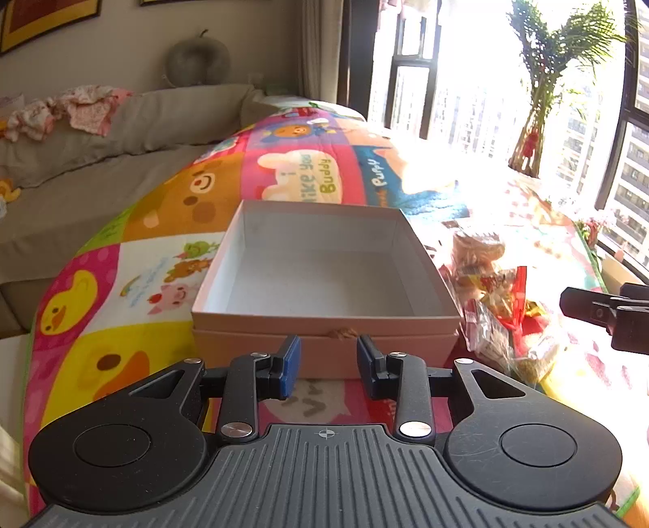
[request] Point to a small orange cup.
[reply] small orange cup not found
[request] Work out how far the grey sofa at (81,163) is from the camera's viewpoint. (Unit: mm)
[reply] 968 mm
